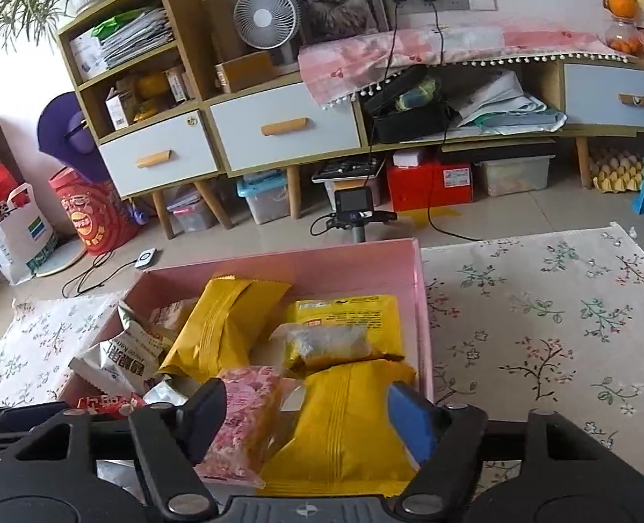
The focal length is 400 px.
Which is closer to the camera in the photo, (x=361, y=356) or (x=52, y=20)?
(x=361, y=356)

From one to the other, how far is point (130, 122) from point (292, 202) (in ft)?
1.82

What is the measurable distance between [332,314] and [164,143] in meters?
0.95

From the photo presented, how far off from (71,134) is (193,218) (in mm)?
520

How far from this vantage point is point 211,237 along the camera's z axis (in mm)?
1217

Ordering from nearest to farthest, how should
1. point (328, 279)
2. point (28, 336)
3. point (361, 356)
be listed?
1. point (361, 356)
2. point (328, 279)
3. point (28, 336)

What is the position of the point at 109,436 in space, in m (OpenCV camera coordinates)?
(-0.048, 0.039, 0.074)

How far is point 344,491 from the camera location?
14.8cm

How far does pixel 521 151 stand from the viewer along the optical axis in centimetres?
94.4

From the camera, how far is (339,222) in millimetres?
932

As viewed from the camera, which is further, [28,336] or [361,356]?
[28,336]

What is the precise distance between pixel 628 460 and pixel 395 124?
0.90 metres

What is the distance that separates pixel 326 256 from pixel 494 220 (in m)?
0.77

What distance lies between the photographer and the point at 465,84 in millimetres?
925

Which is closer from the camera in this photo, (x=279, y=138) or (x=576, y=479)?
(x=576, y=479)

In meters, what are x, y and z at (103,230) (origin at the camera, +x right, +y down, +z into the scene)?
(-0.787, -0.124, 1.289)

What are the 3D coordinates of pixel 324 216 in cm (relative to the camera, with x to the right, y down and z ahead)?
(0.6, -12.8, 114.1)

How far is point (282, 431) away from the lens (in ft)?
0.59

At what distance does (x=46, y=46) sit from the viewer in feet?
3.54

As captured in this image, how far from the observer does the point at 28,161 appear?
1.40 m

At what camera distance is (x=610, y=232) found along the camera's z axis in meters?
0.31

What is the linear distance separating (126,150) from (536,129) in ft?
3.68

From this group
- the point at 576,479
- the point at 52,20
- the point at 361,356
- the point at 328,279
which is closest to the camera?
the point at 576,479
